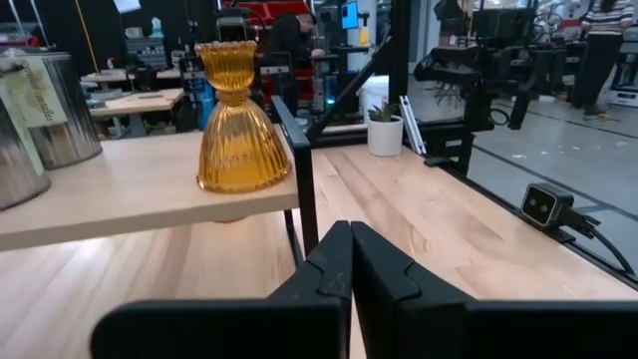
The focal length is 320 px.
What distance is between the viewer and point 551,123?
12.402 ft

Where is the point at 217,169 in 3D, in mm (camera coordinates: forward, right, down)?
(213, -68, -9)

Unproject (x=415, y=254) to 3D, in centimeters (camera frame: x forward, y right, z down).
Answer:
(38.6, 11.2, 8.7)

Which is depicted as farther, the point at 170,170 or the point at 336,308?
the point at 170,170

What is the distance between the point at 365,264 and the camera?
78 millimetres

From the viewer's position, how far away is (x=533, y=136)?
3.40 meters

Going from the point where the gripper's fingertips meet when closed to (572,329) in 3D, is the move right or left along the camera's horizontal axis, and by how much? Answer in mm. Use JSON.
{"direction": "right", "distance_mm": 18}

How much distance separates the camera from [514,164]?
8.921 ft

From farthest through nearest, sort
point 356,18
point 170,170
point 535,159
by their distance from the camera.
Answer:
point 356,18, point 535,159, point 170,170

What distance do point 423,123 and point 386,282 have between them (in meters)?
0.83

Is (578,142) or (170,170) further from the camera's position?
(578,142)

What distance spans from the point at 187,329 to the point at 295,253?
14.16 inches

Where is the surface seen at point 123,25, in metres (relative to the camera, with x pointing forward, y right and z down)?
(3.331, -2.070, -1.639)

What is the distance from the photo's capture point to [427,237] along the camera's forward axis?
1.373 ft

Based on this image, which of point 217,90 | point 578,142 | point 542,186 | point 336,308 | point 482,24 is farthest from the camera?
point 578,142

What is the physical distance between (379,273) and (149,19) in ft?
13.71

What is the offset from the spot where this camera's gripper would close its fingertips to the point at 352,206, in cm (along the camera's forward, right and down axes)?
(39.3, 3.8, 1.9)

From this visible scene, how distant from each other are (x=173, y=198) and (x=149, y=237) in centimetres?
27.8

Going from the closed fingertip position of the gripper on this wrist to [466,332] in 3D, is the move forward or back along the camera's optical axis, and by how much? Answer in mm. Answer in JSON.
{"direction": "back", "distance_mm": 73}

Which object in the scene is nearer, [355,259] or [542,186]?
[355,259]

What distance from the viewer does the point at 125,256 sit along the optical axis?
401 mm

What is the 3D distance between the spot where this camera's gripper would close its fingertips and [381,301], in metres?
0.04

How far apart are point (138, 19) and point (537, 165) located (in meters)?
4.11

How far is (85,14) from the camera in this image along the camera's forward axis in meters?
3.22

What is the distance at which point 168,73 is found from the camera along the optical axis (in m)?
3.09

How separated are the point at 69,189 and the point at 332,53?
393.6 centimetres

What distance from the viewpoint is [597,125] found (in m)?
3.63
